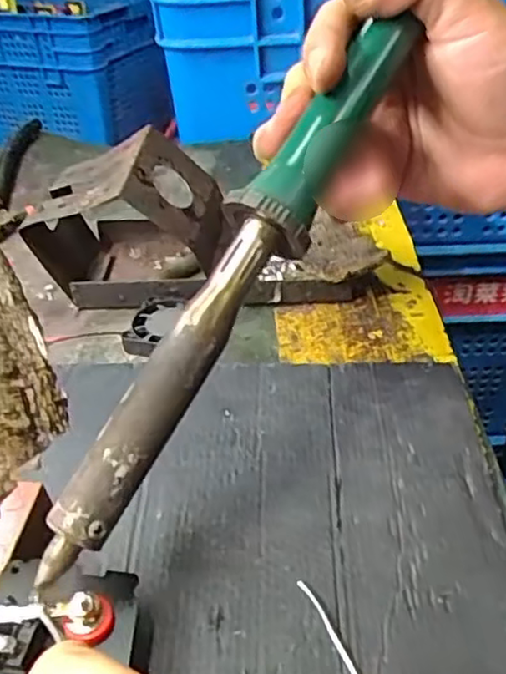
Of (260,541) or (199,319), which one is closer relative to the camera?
(199,319)

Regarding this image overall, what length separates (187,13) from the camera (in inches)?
20.70

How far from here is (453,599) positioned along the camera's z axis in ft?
0.772

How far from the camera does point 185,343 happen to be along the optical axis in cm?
21.8

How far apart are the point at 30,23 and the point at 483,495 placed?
128.4 centimetres

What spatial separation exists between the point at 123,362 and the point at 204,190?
10.8cm

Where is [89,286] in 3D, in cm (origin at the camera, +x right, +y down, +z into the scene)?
(-9.2, -2.8, 37.7)

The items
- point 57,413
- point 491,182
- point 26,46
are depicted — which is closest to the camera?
point 57,413

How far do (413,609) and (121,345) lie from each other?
0.205 meters

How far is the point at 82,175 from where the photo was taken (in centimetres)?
39.1

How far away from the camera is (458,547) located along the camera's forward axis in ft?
0.822

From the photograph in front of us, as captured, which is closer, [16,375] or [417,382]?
[16,375]

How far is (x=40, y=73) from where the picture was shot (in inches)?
51.54

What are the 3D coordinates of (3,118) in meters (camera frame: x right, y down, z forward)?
(-0.536, -0.470, 1.461)

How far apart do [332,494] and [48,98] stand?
1284 millimetres

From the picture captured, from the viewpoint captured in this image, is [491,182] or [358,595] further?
[491,182]

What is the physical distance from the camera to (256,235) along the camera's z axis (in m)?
0.230

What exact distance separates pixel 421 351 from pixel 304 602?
0.153 m

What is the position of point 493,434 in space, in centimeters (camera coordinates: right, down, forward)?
(31.0, 12.6, 83.7)

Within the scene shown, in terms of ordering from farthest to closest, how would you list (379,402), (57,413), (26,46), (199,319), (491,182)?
(26,46), (379,402), (491,182), (57,413), (199,319)

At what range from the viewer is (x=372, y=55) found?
0.811 feet

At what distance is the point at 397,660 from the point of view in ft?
0.718

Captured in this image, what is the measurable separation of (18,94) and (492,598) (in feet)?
4.634
